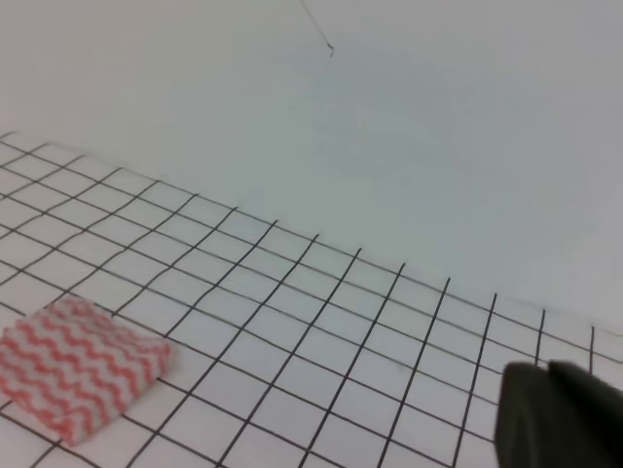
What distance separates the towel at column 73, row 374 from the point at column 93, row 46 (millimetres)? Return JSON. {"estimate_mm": 370}
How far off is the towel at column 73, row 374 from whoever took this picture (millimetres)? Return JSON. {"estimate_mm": 417}
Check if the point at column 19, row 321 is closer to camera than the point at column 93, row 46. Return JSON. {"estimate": true}
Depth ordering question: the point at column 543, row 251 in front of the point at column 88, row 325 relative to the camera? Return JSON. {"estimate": false}
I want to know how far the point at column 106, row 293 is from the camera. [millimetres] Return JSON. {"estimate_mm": 492}
